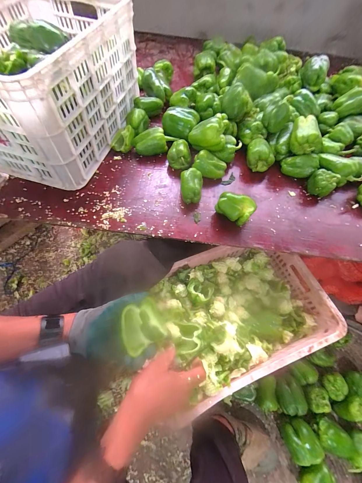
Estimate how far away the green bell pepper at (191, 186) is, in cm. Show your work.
Edges: (191, 167), (191, 204)
Physical size ≈ 10.4 cm
Apparent size = 204 - 167 = 37 px
Focal length ≈ 210 px
Distance = focal length · physical size / apparent size = 210 · 10.4 / 37 = 59.0 cm
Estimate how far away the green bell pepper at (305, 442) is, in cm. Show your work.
Edges: (292, 418), (313, 465)
Physical size ≈ 15.4 cm
Apparent size = √((313 - 292)² + (465 - 418)²) = 51 px
Distance = focal length · physical size / apparent size = 210 · 15.4 / 51 = 63.4 cm
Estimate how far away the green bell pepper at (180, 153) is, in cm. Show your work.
Edges: (181, 139), (181, 171)
Physical size ≈ 9.8 cm
Apparent size = 171 - 139 = 32 px
Distance = focal length · physical size / apparent size = 210 · 9.8 / 32 = 64.3 cm
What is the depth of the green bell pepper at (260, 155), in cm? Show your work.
Edges: (260, 137), (260, 172)
Physical size ≈ 11.0 cm
Apparent size = 172 - 137 = 35 px
Distance = focal length · physical size / apparent size = 210 · 11.0 / 35 = 66.0 cm
